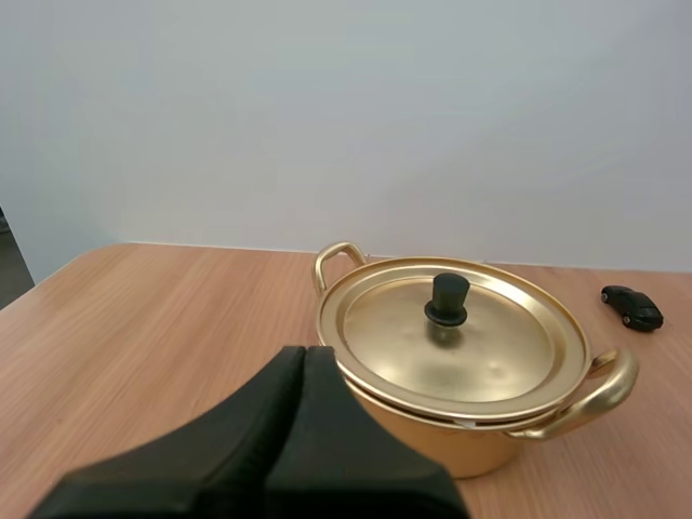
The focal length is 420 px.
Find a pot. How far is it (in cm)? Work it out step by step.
Pixel: (467, 361)
Opposite edges: (317, 254), (565, 432)
Size in the image = sqrt((565 - 317)^2 + (432 - 254)^2) = 305 px
True size ≈ 18.1 cm
Depth = focal length * true size / size in the image = 420 * 18.1 / 305 = 24.9 cm
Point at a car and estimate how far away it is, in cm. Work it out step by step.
Pixel: (638, 310)
Opposite edges: (613, 286), (653, 330)
Size in the image = sqrt((653 - 613)^2 + (330 - 286)^2) = 59 px
True size ≈ 5.5 cm
Depth = focal length * true size / size in the image = 420 * 5.5 / 59 = 39.2 cm
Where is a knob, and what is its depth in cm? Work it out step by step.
Pixel: (446, 310)
Opposite edges: (444, 325), (450, 272)
Size in the image = sqrt((450 - 444)^2 + (325 - 272)^2) = 53 px
True size ≈ 3.2 cm
Depth = focal length * true size / size in the image = 420 * 3.2 / 53 = 25.4 cm
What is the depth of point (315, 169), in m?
0.46
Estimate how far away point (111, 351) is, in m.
0.34
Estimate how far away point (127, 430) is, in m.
0.28
